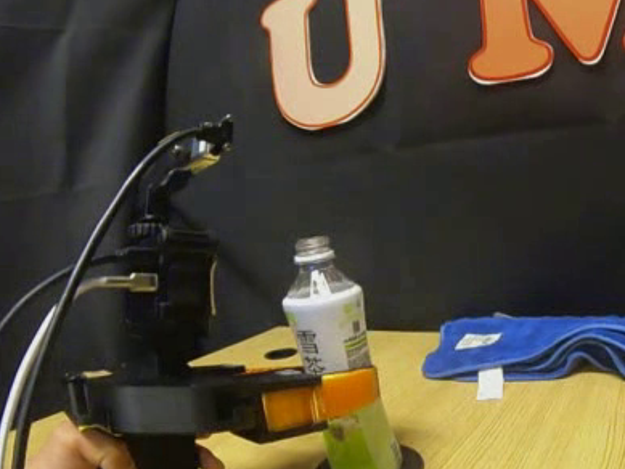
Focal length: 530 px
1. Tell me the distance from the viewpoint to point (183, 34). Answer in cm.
approximately 112.2 cm
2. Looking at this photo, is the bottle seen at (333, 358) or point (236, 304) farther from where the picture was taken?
point (236, 304)
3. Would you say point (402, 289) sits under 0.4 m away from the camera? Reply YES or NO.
NO
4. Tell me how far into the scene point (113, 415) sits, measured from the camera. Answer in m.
approximately 0.234 m
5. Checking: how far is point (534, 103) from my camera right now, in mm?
approximately 592 mm
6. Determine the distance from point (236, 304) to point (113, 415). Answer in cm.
approximately 82.8 cm
